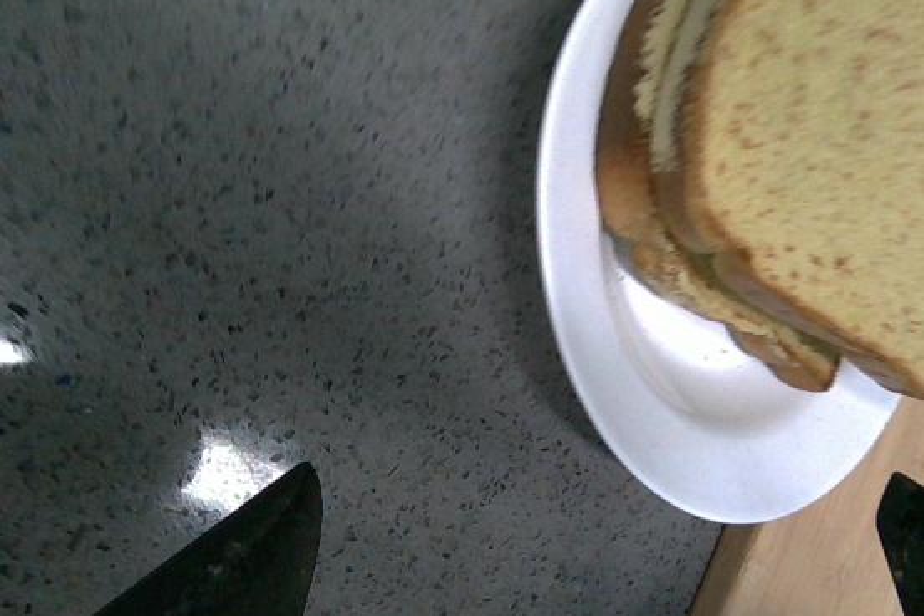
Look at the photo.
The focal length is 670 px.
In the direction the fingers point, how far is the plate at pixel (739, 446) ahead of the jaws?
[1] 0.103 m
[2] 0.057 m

1

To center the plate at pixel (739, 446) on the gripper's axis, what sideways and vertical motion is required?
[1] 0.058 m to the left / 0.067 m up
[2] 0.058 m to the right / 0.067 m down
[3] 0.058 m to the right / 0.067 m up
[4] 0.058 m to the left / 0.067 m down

2

